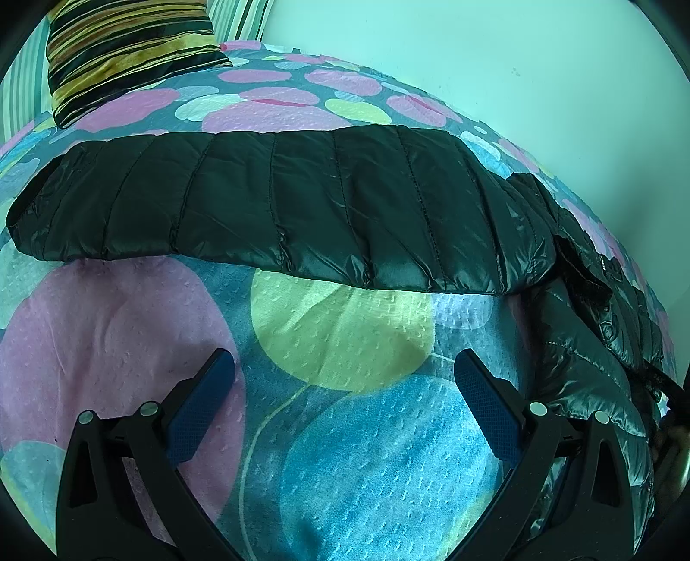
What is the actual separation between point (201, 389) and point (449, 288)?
0.139 metres

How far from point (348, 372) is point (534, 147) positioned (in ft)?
2.510

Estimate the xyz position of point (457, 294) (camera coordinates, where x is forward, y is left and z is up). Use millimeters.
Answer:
(158, -71, -9)

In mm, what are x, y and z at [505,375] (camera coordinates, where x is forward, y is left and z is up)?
(132, -96, -57)

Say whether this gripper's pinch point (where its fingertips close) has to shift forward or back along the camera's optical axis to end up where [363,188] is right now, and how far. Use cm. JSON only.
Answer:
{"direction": "forward", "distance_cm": 3.1}

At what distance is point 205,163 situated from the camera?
5.40 inches

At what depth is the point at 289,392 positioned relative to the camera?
0.317ft

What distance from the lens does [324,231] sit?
0.451ft

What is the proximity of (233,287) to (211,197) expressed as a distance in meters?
0.049

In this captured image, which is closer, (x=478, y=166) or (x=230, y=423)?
(x=230, y=423)

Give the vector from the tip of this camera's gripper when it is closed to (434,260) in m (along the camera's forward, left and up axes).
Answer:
(0.019, -0.052, 0.046)

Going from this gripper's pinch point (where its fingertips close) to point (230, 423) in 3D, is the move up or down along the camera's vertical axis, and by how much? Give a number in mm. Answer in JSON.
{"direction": "down", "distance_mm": 18}

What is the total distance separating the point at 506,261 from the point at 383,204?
9.7 cm

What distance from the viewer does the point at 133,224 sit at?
97 millimetres

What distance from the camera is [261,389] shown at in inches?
3.71

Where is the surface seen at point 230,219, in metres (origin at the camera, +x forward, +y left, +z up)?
(0.117, 0.055, 0.029)

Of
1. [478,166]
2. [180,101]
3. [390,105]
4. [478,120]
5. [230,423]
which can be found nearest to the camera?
[230,423]

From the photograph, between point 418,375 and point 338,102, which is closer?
point 418,375

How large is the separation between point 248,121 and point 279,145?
0.304 ft

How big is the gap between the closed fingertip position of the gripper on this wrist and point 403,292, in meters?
0.047

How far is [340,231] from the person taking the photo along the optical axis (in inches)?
5.57

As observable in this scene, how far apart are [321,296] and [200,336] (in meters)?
0.060

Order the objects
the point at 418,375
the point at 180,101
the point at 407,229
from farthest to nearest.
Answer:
the point at 180,101 → the point at 407,229 → the point at 418,375

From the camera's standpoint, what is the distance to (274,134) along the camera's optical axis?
0.596 feet

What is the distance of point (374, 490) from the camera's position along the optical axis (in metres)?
0.079

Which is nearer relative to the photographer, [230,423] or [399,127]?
[230,423]

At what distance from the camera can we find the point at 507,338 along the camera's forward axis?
0.152 metres
